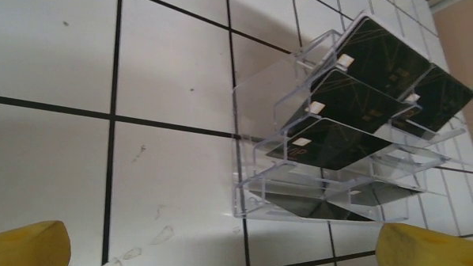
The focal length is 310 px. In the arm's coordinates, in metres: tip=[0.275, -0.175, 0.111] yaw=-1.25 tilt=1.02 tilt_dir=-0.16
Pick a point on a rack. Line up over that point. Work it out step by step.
Rack: pixel (253, 194)
Going straight down, the gripper lands at: (108, 244)
Error right in the picture ≈ 0.107 m
Error up in the picture ≈ 0.038 m
Picture right, in the arm's axes = (cos(yaw), sin(yaw)) = (cos(-1.25), sin(-1.25)) = (0.315, -0.949)
Picture up, in the arm's axes = (-sin(yaw), cos(yaw)) = (0.949, 0.315)
Move = error right · picture right + error up · picture up = 0.107 · (0.315, -0.949) + 0.038 · (0.949, 0.315) = (0.070, -0.090) m
Target = tip + move = (0.275, -0.175) + (0.070, -0.090) = (0.345, -0.265) m
Distance to move = √(0.070² + (-0.090)²) = 0.114 m
Lined up already (within 0.02 m)? 0.114 ≥ 0.02, so no
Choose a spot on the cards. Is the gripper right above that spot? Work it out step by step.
Cards: pixel (362, 94)
Going straight down, the gripper lands at: (108, 244)
Error right in the picture ≈ 0.123 m
Error up in the picture ≈ 0.092 m
Picture right, in the arm's axes = (cos(yaw), sin(yaw)) = (cos(-1.25), sin(-1.25)) = (0.315, -0.949)
Picture up, in the arm's axes = (-sin(yaw), cos(yaw)) = (0.949, 0.315)
Move = error right · picture right + error up · picture up = 0.123 · (0.315, -0.949) + 0.092 · (0.949, 0.315) = (0.126, -0.088) m
Target = tip + move = (0.275, -0.175) + (0.126, -0.088) = (0.401, -0.263) m
Distance to move = √(0.126² + (-0.088)²) = 0.154 m
Lined up (within 0.02 m)? 0.154 ≥ 0.02, so no
